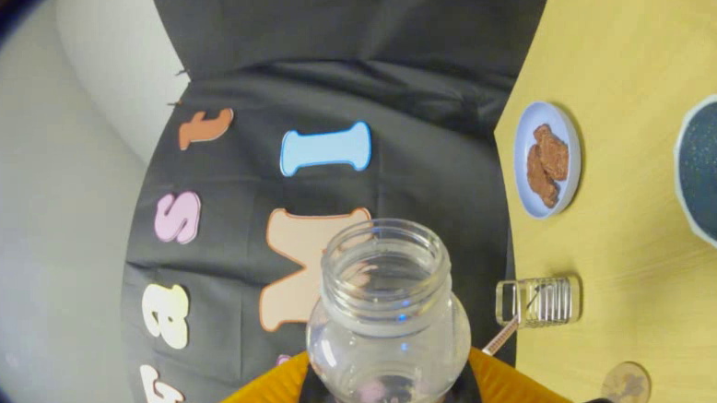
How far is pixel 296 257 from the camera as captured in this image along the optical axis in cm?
77.1

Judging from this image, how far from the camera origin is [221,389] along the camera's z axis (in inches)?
25.39

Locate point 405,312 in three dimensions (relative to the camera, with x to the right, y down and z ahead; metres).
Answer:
(0.013, 0.036, 0.079)

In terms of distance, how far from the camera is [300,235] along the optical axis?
2.615 feet

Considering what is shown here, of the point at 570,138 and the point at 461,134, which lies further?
the point at 461,134

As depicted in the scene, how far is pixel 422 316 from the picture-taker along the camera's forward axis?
8.2 cm

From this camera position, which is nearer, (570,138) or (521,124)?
(570,138)

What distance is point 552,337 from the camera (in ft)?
1.121

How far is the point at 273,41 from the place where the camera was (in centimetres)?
105.2

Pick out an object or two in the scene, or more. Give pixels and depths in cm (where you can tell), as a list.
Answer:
- small ribbed glass cup (538, 301)
- dark speckled pot (709, 165)
- pale blue plate (569, 130): 32.3 cm
- round brownish coaster (627, 387)
- yellow table (652, 55)
- clear bottle (388, 323)

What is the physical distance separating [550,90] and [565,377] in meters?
0.522

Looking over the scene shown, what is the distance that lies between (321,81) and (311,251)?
2.432ft

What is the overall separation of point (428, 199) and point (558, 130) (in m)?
0.436

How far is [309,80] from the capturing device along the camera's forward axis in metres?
1.085

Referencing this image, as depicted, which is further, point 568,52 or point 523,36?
point 523,36

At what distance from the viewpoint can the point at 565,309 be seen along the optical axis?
291mm

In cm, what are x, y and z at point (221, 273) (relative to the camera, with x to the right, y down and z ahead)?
(-39.8, 22.3, 78.2)

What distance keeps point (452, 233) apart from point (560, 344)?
44.1cm
